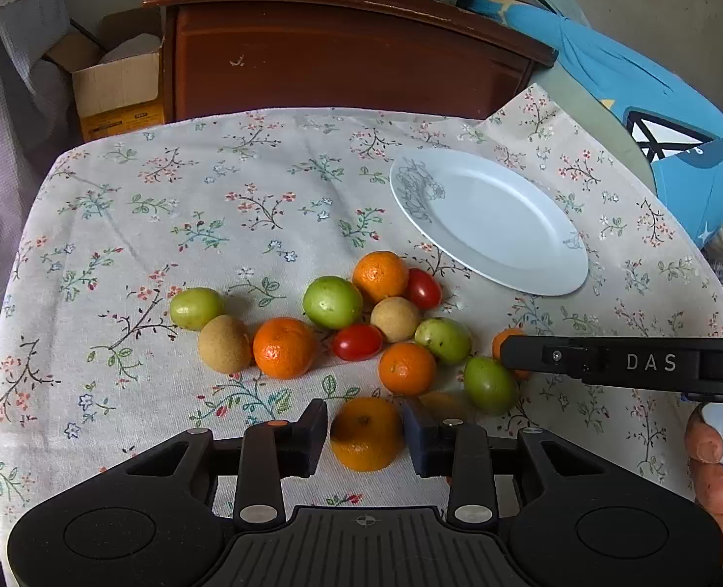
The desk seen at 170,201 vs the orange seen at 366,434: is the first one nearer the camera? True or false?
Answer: false
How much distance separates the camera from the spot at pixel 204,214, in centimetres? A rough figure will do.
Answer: 25 centimetres
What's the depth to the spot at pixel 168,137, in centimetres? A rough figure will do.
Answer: 30 centimetres
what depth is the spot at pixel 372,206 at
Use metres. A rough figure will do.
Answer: 0.29 metres
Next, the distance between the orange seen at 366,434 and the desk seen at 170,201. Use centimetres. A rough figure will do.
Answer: 23 centimetres
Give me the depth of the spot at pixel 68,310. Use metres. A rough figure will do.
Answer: 0.17 metres
